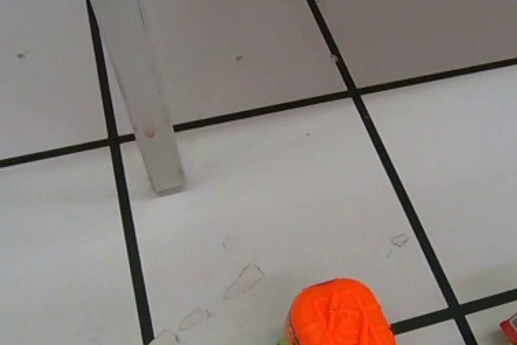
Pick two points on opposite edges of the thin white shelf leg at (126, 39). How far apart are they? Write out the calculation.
Actual size ~ 1.1 cm
Opposite edges: (106, 46), (149, 33)
Size in pixels = sqrt((149 - 106)**2 + (46 - 33)**2) = 45 px
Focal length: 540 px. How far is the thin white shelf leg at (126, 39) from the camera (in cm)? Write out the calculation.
Distance from the camera = focal length * actual size / size in pixels = 540 * 1.1 / 45 = 13.2 cm
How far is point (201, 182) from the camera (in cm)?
20.2
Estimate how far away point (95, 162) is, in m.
0.205
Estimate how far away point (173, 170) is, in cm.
18.8
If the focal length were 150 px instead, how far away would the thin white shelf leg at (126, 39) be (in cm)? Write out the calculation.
Distance from the camera = focal length * actual size / size in pixels = 150 * 1.1 / 45 = 3.7 cm
